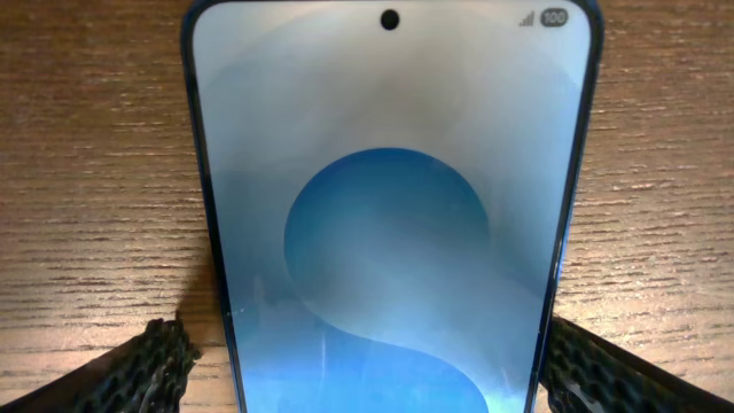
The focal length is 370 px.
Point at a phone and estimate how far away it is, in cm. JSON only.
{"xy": [391, 113], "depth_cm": 7.3}
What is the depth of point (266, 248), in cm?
8.3
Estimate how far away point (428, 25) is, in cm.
6.7
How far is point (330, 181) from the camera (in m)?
0.08
